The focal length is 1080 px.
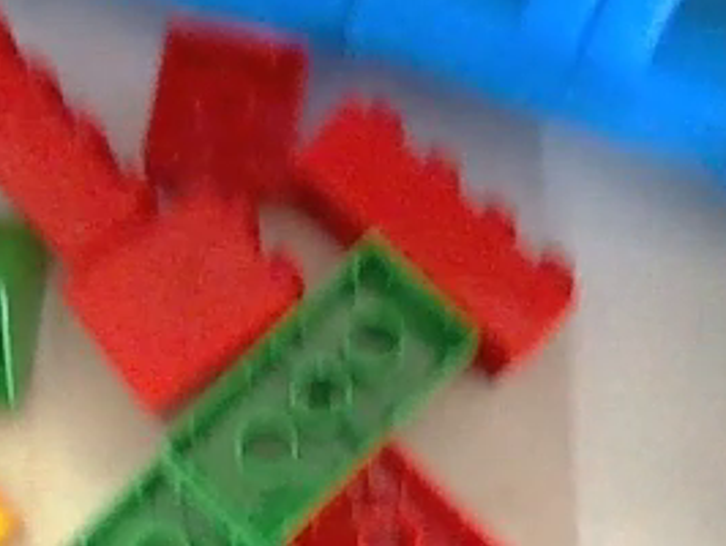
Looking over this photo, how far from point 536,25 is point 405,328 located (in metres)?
0.065

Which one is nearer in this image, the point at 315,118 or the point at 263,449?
the point at 263,449

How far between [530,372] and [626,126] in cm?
5.8

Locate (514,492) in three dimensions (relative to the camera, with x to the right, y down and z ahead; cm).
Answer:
(3.4, 5.0, 24.0)

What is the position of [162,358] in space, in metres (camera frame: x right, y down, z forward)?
(-0.040, 0.017, 0.211)

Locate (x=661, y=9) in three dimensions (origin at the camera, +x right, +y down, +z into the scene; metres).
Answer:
(0.053, -0.046, 0.199)

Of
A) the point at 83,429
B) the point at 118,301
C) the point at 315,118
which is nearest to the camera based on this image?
the point at 118,301

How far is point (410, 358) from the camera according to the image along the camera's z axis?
0.227 metres

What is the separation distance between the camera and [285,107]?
23.4 centimetres

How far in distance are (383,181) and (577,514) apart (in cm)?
8.7

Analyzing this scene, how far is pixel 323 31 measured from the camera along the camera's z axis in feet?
0.770

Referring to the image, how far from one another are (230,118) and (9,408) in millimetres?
79

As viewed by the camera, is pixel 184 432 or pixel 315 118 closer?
pixel 184 432

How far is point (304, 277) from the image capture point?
0.246m

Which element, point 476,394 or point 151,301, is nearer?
point 151,301

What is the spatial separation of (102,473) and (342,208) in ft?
0.263

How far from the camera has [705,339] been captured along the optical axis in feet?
0.827

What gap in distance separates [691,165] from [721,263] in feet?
0.104

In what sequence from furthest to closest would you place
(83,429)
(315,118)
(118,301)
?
1. (315,118)
2. (83,429)
3. (118,301)

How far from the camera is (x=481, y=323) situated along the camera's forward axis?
21.9cm

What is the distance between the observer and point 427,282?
0.727ft

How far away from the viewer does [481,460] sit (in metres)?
0.242

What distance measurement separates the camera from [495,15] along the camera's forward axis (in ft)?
0.695
